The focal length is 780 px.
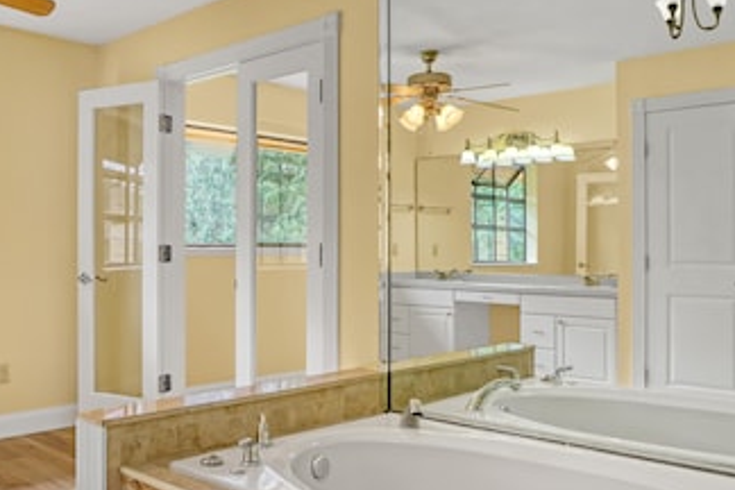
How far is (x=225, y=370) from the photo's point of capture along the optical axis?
514cm

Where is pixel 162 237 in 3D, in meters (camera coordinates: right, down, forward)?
(-1.09, -0.04, 4.02)

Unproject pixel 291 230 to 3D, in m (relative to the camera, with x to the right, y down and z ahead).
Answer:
(-0.36, -0.07, 3.58)

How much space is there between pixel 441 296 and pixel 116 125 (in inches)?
92.6

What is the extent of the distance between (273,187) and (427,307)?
1075mm

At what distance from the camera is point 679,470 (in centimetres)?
210

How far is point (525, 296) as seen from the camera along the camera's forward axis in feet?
8.73

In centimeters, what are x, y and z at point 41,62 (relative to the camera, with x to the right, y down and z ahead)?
(-192, -108, 439)

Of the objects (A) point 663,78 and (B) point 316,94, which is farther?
(B) point 316,94

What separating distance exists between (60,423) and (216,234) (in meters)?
1.54

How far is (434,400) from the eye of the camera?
2.81 metres

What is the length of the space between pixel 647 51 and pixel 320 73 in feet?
4.48

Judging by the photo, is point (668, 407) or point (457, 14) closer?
point (668, 407)

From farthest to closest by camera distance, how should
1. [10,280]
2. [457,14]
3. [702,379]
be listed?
1. [10,280]
2. [457,14]
3. [702,379]

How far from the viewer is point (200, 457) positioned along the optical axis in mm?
2194

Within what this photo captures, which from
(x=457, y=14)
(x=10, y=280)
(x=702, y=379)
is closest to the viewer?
(x=702, y=379)

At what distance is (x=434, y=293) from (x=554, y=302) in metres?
0.49

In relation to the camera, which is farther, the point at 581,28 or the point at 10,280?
the point at 10,280

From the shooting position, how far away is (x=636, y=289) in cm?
237

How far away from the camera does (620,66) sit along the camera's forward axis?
94.8 inches

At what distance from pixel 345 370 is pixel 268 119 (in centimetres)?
127

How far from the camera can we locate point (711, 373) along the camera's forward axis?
223 cm

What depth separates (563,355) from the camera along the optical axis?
2.56 metres
